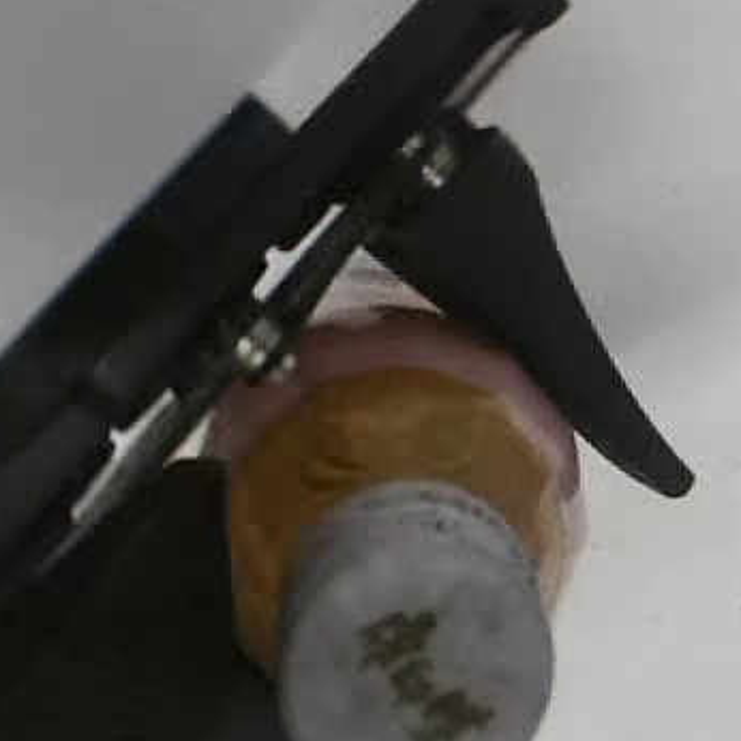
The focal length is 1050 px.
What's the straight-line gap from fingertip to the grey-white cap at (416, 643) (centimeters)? approx. 2.3 centimeters
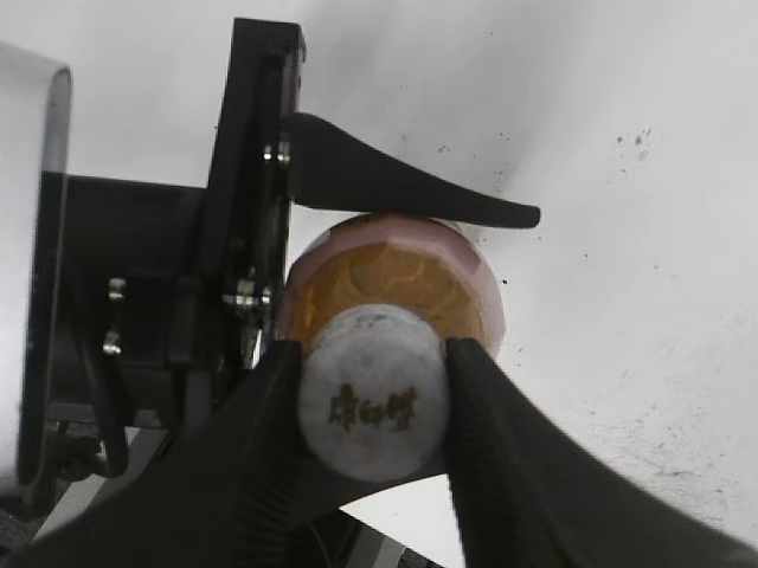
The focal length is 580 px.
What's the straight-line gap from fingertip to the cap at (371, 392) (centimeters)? approx. 2.3 centimeters
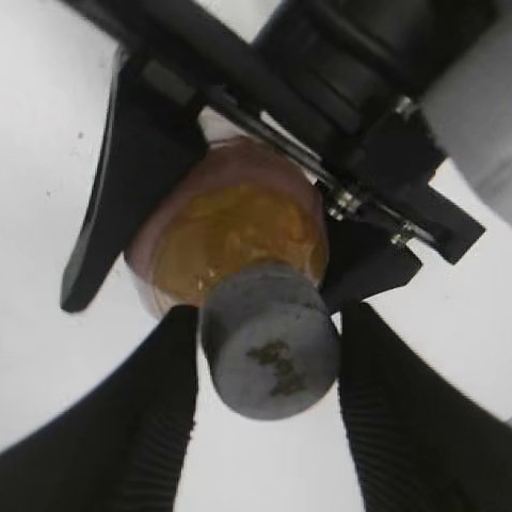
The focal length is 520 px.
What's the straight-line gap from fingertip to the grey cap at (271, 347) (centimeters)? approx. 2.0 centimeters
